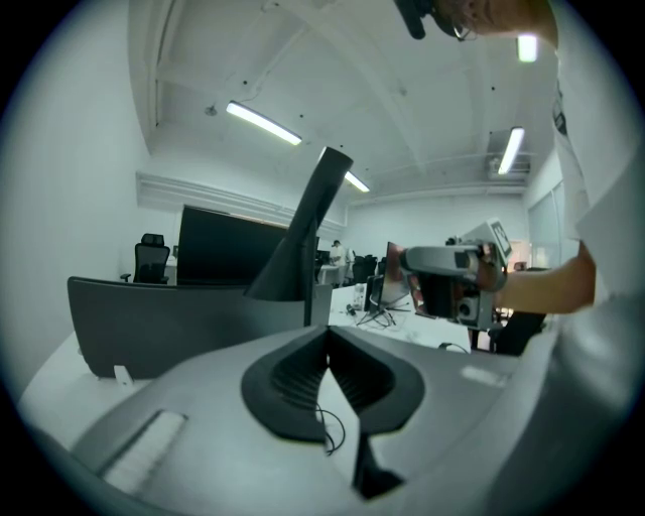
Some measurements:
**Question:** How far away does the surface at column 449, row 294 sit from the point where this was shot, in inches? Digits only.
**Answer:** 6.8

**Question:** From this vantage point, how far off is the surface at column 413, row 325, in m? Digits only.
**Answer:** 0.812

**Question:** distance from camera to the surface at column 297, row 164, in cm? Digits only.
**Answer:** 393.7

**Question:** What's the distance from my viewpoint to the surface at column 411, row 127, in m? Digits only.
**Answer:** 2.122

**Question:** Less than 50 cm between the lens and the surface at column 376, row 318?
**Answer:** no

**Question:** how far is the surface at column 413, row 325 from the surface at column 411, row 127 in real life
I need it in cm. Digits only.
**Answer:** 334.8

